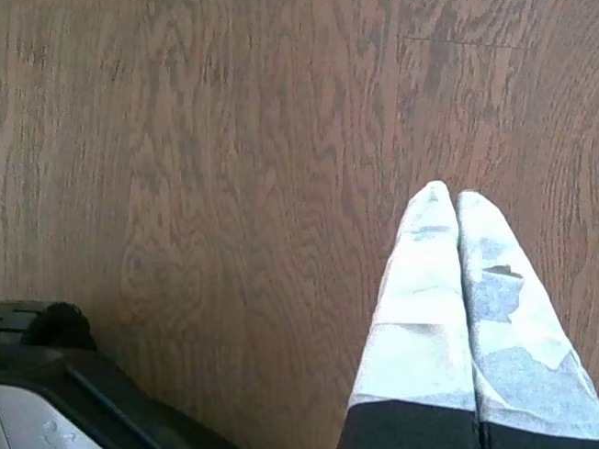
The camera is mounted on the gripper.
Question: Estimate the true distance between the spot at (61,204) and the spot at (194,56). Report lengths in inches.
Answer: 7.7 in

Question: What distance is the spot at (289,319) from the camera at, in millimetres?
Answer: 597 mm

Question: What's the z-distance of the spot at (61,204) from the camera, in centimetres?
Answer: 62.7 cm

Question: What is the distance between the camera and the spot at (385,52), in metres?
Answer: 0.567 m

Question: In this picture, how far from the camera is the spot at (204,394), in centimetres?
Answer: 61.6 cm

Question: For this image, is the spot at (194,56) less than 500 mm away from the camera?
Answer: No

